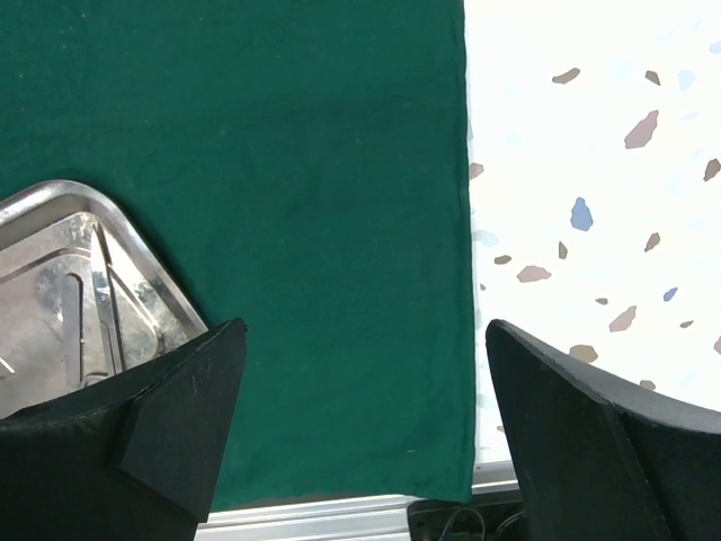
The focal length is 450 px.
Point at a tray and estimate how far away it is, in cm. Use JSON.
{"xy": [49, 220], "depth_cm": 25.5}
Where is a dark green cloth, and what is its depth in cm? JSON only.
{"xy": [278, 140], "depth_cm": 24.1}
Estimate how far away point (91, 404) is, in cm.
7.8
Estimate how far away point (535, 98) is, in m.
0.23
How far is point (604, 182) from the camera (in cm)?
25.3
